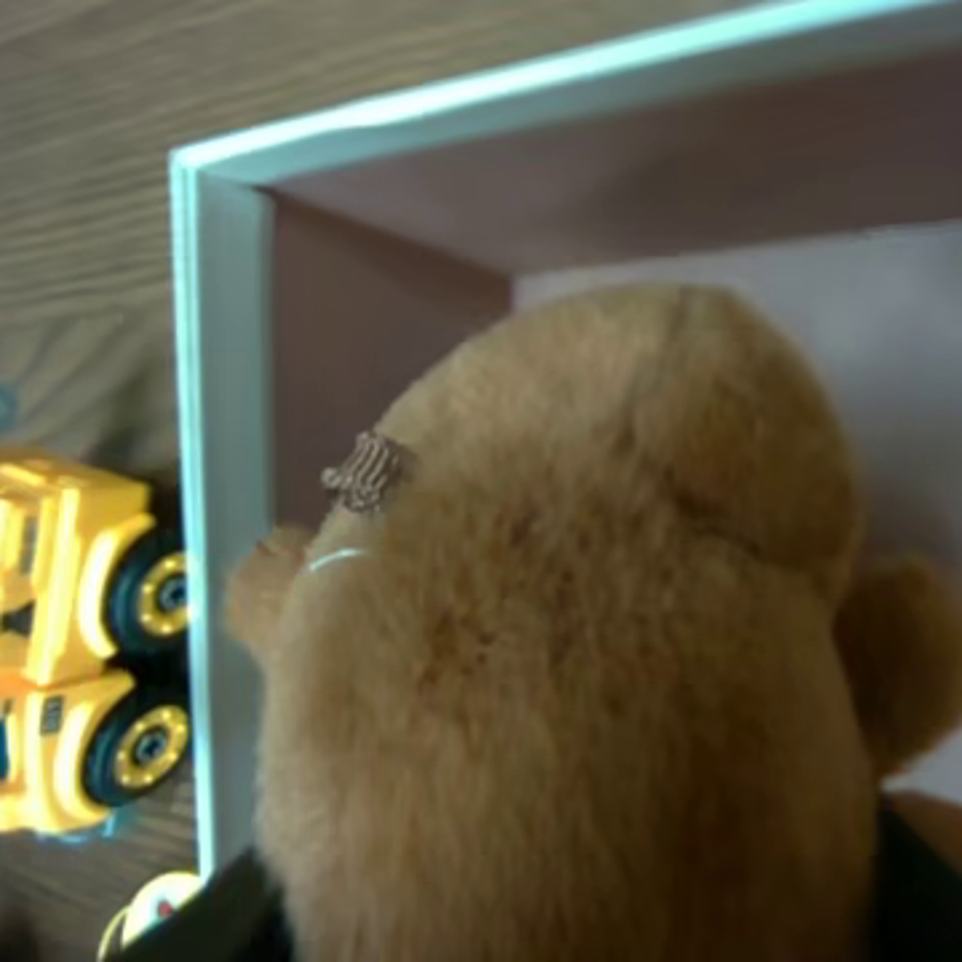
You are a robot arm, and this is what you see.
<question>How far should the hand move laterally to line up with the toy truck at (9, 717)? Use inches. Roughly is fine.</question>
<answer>5 inches left or so.</answer>
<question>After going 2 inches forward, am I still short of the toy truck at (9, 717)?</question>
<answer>Yes.</answer>
